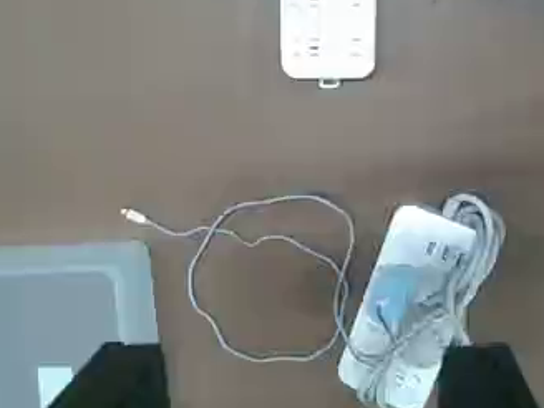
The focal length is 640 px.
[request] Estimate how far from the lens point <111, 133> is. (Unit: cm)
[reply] 61.2
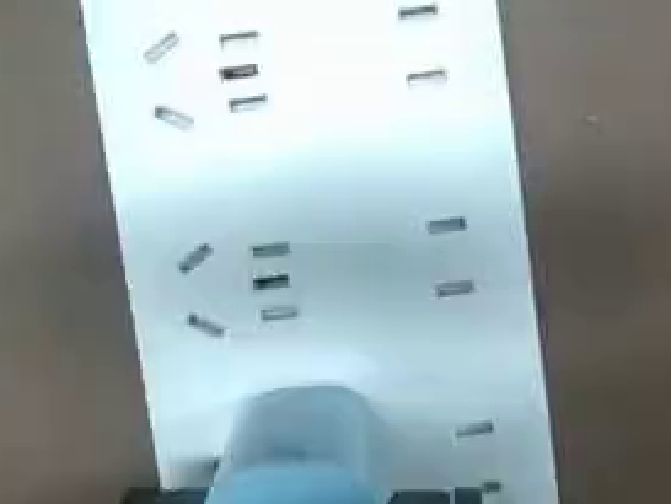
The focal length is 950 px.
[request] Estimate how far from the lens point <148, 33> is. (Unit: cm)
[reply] 18.6
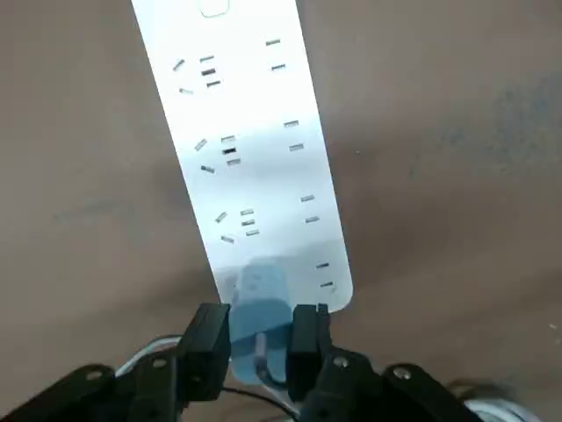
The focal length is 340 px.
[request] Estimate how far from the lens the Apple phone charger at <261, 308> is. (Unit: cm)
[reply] 13.9
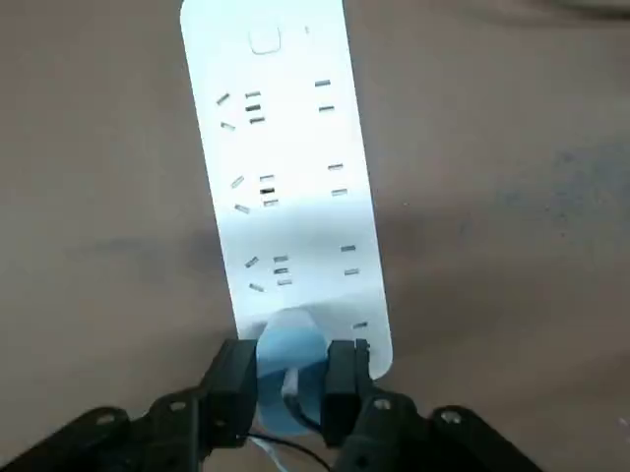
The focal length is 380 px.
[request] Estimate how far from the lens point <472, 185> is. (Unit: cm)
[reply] 21.7
